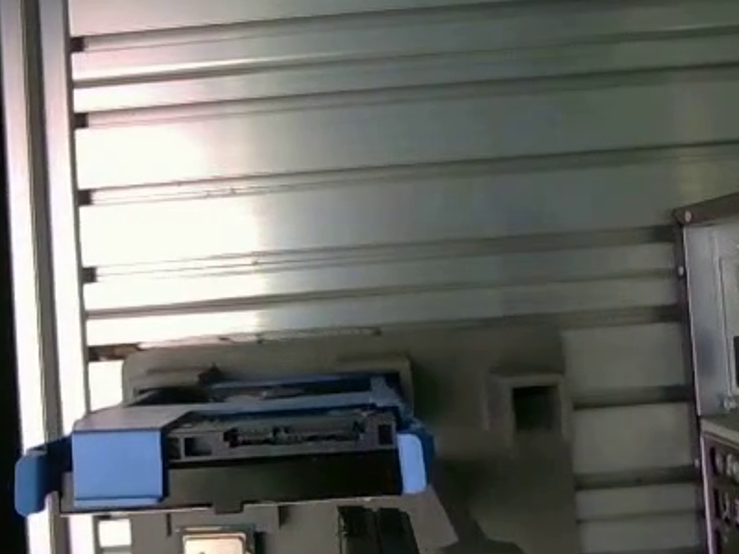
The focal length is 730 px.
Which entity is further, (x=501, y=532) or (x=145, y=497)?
(x=501, y=532)

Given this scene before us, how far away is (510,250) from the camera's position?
0.37 m

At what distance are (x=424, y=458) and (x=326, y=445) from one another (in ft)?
0.09

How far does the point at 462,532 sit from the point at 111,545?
0.20 meters

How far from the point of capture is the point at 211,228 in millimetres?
366

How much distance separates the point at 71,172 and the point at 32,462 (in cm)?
20.5

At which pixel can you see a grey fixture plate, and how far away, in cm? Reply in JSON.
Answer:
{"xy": [529, 401], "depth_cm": 35.0}

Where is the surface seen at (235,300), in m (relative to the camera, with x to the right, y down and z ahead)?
(-0.068, 0.012, 0.366)

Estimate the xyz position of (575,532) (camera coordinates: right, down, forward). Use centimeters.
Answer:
(10.0, 12.5, 36.4)

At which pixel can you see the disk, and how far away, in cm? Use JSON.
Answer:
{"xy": [235, 447], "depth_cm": 21.0}

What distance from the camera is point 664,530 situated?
370 mm

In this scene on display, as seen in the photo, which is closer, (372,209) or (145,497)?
(145,497)

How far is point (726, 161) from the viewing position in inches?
14.73

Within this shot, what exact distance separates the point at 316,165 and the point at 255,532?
183 millimetres

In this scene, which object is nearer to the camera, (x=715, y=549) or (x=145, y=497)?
(x=145, y=497)

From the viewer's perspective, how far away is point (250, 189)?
367 millimetres

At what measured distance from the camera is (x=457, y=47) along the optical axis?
0.37 meters

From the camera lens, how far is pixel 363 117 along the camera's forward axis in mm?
369

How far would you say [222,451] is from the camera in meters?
0.21
